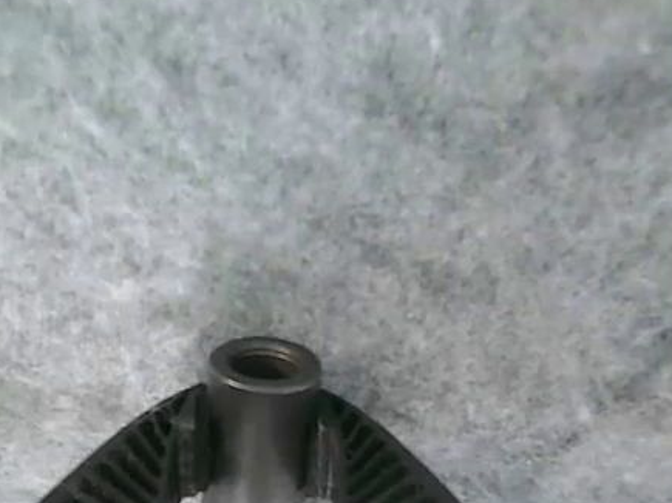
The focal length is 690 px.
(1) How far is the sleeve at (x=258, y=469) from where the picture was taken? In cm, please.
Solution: about 10.6 centimeters
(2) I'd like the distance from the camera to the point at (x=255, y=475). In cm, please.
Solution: about 10.7 centimeters
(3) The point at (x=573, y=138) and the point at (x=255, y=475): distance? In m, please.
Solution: about 0.070 meters
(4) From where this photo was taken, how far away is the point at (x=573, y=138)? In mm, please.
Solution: about 106 millimeters
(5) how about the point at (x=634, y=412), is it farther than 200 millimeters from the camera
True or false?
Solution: false
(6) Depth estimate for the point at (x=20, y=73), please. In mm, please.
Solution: about 101 millimeters
